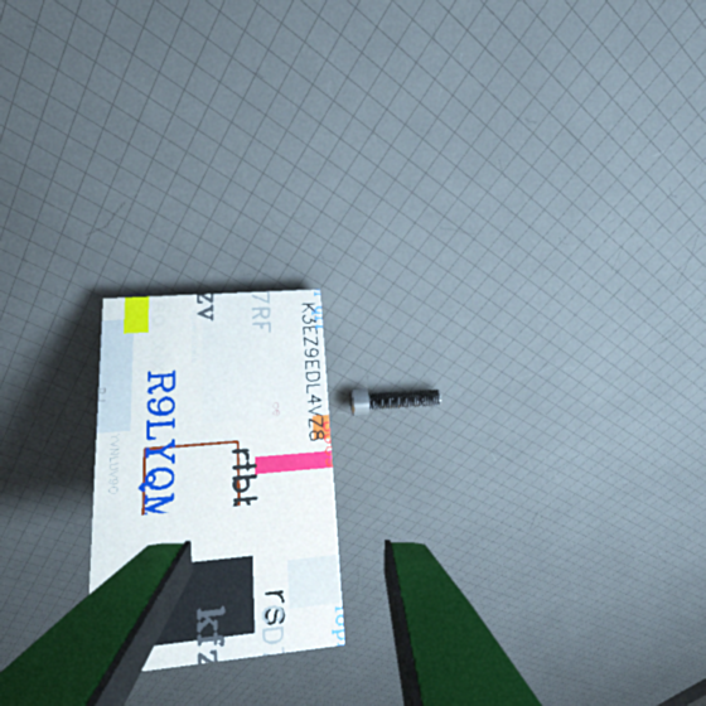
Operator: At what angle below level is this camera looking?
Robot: roughly 58 deg
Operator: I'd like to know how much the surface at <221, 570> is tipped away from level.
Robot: roughly 45 deg
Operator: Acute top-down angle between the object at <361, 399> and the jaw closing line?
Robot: roughly 0 deg
